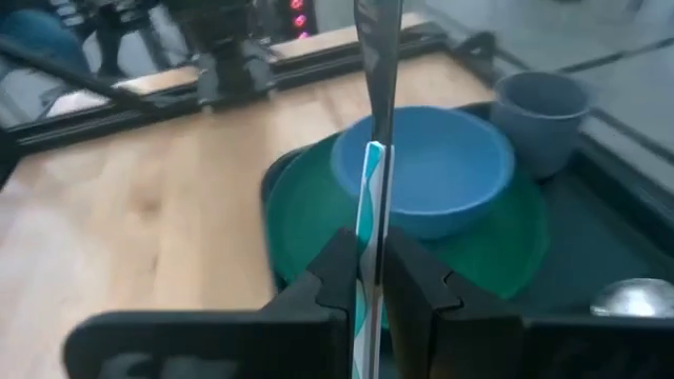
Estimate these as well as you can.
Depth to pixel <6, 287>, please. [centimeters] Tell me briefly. It's about 34.1 cm away.
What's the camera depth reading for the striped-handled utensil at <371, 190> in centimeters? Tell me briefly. It's roughly 10.0 cm from the lens.
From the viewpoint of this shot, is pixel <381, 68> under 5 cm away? No.
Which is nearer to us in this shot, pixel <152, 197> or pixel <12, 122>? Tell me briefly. Pixel <152, 197> is closest.
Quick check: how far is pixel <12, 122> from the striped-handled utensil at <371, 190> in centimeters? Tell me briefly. 61.5 cm or so.
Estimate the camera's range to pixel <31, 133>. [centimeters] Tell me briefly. 49.9 cm, roughly.
